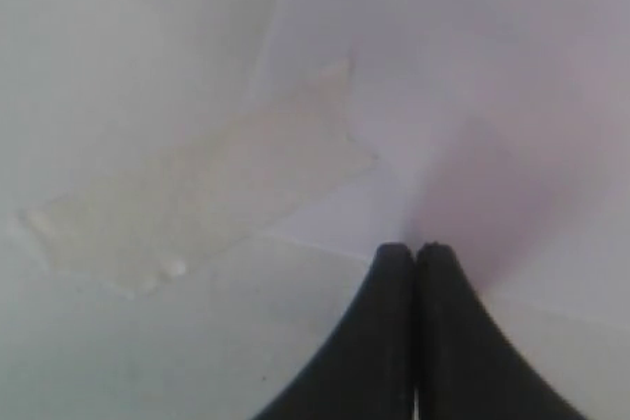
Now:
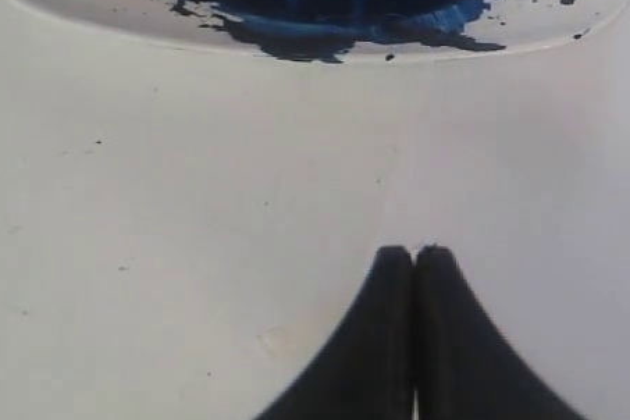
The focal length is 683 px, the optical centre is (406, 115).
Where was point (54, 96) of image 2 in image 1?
out of view
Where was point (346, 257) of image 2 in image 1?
[207, 32]
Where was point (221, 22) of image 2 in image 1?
out of view
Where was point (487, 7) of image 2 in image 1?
out of view
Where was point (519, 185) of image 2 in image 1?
out of view
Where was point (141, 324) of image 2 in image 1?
out of view
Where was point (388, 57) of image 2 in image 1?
out of view
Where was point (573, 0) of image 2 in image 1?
out of view
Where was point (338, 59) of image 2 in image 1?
out of view
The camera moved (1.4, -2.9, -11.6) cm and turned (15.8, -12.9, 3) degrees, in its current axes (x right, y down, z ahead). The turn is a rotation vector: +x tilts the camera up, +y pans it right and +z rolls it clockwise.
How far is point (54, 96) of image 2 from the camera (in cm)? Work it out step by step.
In image 1: out of view, so can't triangulate
Depth ≈ 24.6 cm
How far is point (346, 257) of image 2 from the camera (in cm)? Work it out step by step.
In image 1: (207, 32)
Lens distortion: small
With the camera's turn undone = (207, 32) rotated by (-15.8, 12.9, -3) degrees = (367, 228)
Shift in y = 228 - 257 = -29 px
Pixels from centre = 228 - 115 = 113 px
Depth = (focal length * move down - pixels from centre * move ahead) / shift = (683 * (-2.9) - 113 * (-11.6)) / (-29) = (-1980.7 - (-1310.8)) / (-29) = -669.9 / (-29) = 23.1 cm
